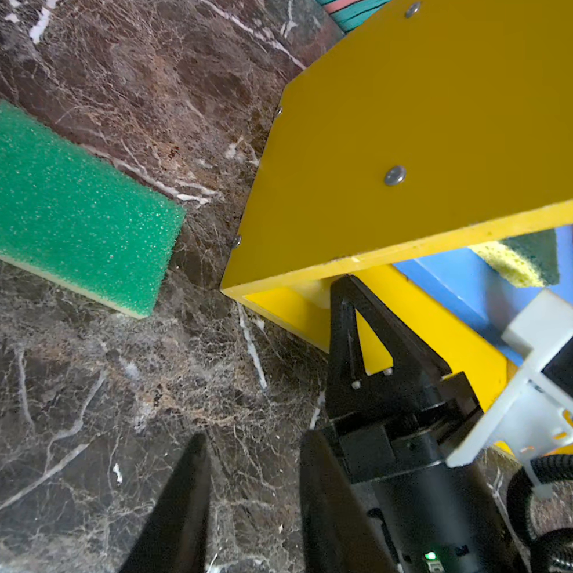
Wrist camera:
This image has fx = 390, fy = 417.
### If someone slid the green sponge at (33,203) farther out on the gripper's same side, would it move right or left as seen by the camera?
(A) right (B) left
(B) left

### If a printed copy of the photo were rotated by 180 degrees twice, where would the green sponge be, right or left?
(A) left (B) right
(A) left

